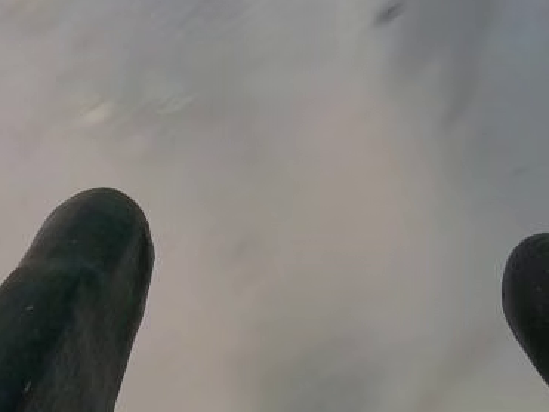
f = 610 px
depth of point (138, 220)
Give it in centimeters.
From where the picture was taken, point (138, 220) is about 10 cm away.
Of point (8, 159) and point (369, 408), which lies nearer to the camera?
Looking at point (8, 159) and point (369, 408), what sits nearer the lens is point (8, 159).
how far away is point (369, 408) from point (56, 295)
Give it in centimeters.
The Euclidean distance from point (56, 295) to point (369, 408) measures 36 cm.
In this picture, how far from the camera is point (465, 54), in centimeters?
From where the picture was taken, point (465, 54) is about 27 cm away.
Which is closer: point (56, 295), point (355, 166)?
Of point (56, 295) and point (355, 166), nearest the camera position is point (56, 295).
